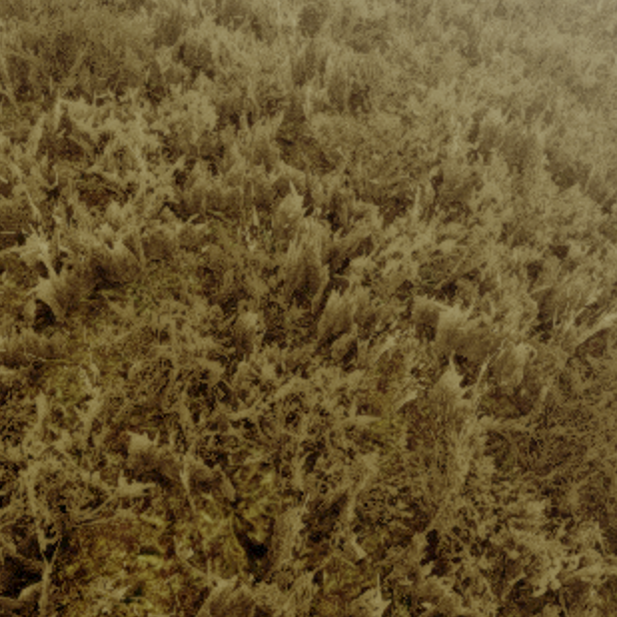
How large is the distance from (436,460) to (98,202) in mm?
2315

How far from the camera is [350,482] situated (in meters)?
2.78

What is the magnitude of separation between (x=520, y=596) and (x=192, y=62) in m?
3.83

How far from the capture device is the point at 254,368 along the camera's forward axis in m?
3.10

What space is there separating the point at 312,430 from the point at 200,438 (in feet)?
1.83

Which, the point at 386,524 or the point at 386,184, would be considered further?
the point at 386,184

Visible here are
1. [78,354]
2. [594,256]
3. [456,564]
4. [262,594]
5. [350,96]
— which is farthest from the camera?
[350,96]

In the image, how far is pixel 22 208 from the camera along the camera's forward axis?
348 cm

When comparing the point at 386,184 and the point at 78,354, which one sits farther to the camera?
the point at 386,184

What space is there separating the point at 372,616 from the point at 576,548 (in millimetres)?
965

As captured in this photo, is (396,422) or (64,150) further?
(64,150)

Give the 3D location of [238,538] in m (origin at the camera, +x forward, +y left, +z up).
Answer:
(2.95, 0.26, -0.92)

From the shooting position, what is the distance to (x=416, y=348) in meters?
3.52

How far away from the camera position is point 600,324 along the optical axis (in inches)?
133

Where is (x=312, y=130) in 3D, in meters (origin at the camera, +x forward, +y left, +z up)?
(3.92, -0.03, 1.12)

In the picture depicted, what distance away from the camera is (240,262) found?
123 inches

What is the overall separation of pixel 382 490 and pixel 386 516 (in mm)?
167

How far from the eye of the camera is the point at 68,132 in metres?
4.01

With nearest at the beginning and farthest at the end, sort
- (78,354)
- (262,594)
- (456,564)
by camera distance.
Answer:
(262,594) → (456,564) → (78,354)

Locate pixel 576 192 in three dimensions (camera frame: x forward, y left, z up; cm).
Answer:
(406, -182, 78)

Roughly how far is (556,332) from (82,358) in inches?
96.9

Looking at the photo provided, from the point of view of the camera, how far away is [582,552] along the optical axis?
2865mm

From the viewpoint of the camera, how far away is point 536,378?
3393 mm
